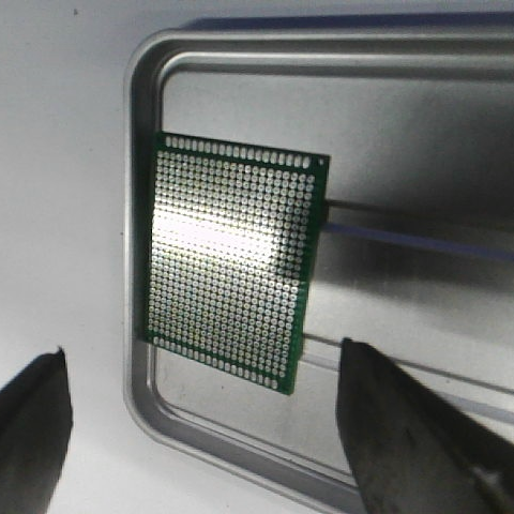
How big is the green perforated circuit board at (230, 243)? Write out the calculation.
Real size ≈ 7.9 cm
Opposite edges: (213, 366), (245, 145)
Size in pixels = √((245 - 213)² + (366 - 145)²) = 223 px
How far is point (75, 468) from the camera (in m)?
0.250
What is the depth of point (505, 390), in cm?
14.3
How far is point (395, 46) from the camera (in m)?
0.134
